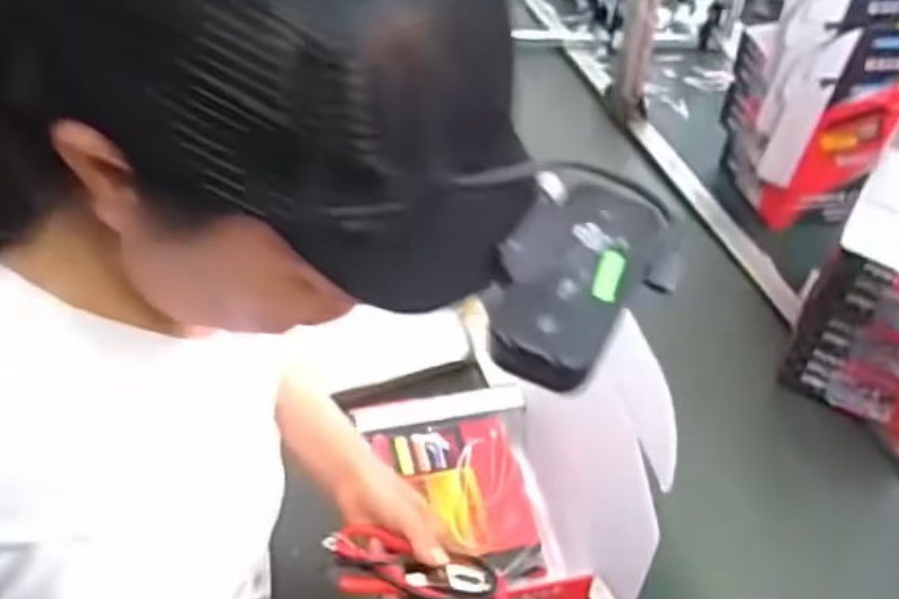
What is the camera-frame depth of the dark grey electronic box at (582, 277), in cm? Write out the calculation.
Edge pixels: (627, 178), (533, 384)
Physical size across the line of sight ≈ 10.0 cm
Apparent size = √((627 - 533)² + (384 - 178)²) = 226 px
Focal length ≈ 910 px
Distance = focal length × physical size / apparent size = 910 × 10.0 / 226 = 40.3 cm
